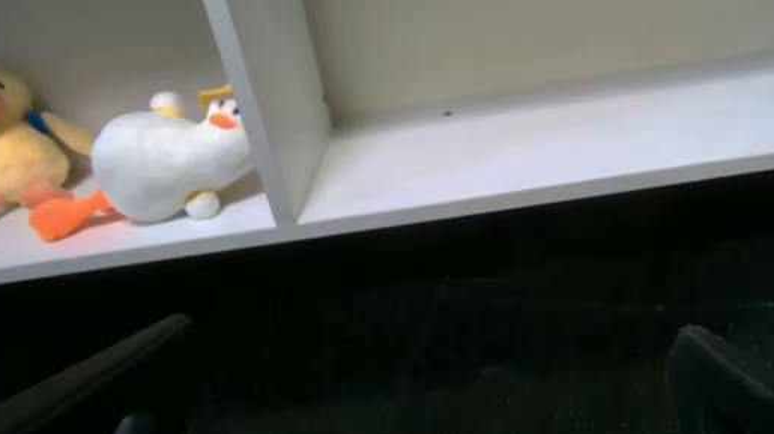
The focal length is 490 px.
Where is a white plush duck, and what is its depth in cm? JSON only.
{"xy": [167, 161], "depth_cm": 33.5}
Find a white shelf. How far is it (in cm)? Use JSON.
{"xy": [588, 149], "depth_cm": 35.5}
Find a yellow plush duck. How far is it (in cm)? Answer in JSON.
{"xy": [11, 141], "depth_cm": 39.2}
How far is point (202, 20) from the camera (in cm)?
42.5
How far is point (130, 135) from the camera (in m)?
0.336
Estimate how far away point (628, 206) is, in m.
0.423
